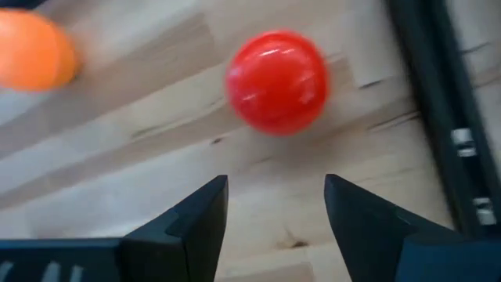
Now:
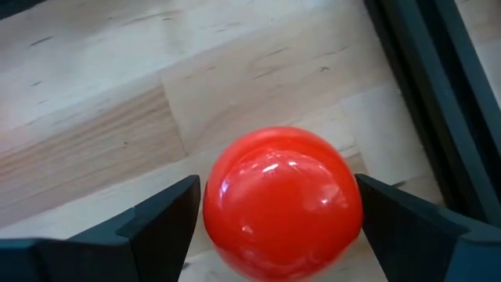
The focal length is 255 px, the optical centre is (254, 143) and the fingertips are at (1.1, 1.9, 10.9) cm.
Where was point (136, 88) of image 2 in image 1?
[184, 15]
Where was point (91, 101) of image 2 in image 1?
[154, 26]
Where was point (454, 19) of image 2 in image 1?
out of view
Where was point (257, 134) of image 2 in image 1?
[263, 36]
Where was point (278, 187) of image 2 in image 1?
[269, 66]
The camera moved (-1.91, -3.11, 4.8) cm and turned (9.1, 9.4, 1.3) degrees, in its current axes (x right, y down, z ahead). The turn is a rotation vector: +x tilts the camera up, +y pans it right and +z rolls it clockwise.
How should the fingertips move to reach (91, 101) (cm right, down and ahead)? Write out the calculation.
Same point in image 1: (154, 26)
Lens distortion: small
With the camera's turn undone = (154, 26) rotated by (-9.1, -9.4, -1.3) degrees = (107, 68)
Disparity in y = 68 - 101 = -33 px
Pixels from centre = 68 - 143 = -75 px
Depth = (focal length * move down - pixels from centre * move ahead) / disparity = (255 * (-3.11) - (-75) * 4.8) / (-33) = (-793.05 - (-360)) / (-33) = -433.05 / (-33) = 13.1 cm
Right of the camera = (x - centre x) * depth / focal length = (91 - 254) * 13.1 / 255 = -8.4 cm
Down from the camera = (y - centre y) * depth / focal length = (101 - 143) * 13.1 / 255 = -2.2 cm
Offset = (right, down, depth) - fingertips = (-8.4, -2.2, 13.1) - (1.1, 1.9, 10.9) = (-9.5, -4.1, 2.2) cm
If I closed now, would that point be between the fingertips? no
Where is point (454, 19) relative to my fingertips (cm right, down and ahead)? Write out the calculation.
Same point in image 1: out of view, so can't triangulate
Depth by eye ≈ 9.7 cm
Right of the camera = (x - centre x) * depth / focal length = (454 - 254) * 9.7 / 255 = 7.6 cm
Down from the camera = (y - centre y) * depth / focal length = (19 - 143) * 9.7 / 255 = -4.7 cm
Offset = (right, down, depth) - fingertips = (7.6, -4.7, 9.7) - (1.1, 1.9, 10.9) = (6.5, -6.6, -1.2) cm
If I closed now, would that point be between the fingertips? no
